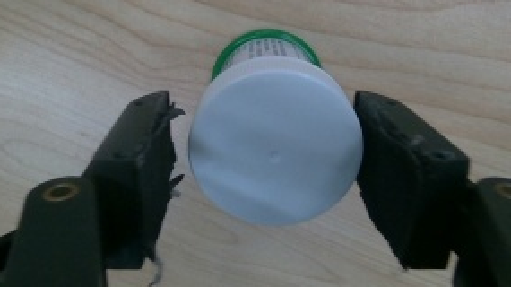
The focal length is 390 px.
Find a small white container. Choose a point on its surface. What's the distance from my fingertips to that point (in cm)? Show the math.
Where the fingertips would meet: pixel (261, 122), depth ≈ 11.2 cm
Small white container: pixel (277, 135), depth ≈ 8.3 cm
Ahead = object depth - fingertip depth = 8.3 - 11.2 = -2.9 cm
Right of the fingertips ≈ 0.1 cm
Down from the fingertips ≈ 0.1 cm
Straight-line distance = √(ahead² + right² + down²) = √((-2.9)² + 0.1² + 0.1²) = 2.9 cm
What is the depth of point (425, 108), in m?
0.139
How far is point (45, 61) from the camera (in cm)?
14.1
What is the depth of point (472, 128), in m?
0.141
